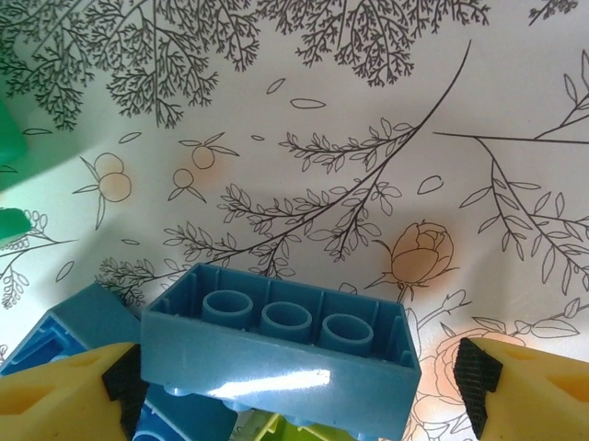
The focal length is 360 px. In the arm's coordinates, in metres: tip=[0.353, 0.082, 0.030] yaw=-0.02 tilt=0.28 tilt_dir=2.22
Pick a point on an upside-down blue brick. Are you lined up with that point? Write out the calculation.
Upside-down blue brick: pixel (277, 344)
Where the gripper would land: (301, 356)
Error right in the image: about -0.003 m
Error up in the image: about 0.012 m
Image right, in the arm's axes = (cos(yaw), sin(yaw)) = (cos(-0.02), sin(-0.02)) = (1.000, -0.020)
Image up, in the arm's axes = (-sin(yaw), cos(yaw)) = (0.020, 1.000)
Move = error right * image right + error up * image up = -0.003 * (1.000, -0.020) + 0.012 * (0.020, 1.000) = (-0.003, 0.012) m
Goal = tip + move = (0.353, 0.082) + (-0.003, 0.012) = (0.350, 0.094) m
Length of the move = sqrt((-0.003)^2 + 0.012^2) = 0.012 m
Lined up (within 0.02 m)? 0.012 < 0.02, so yes
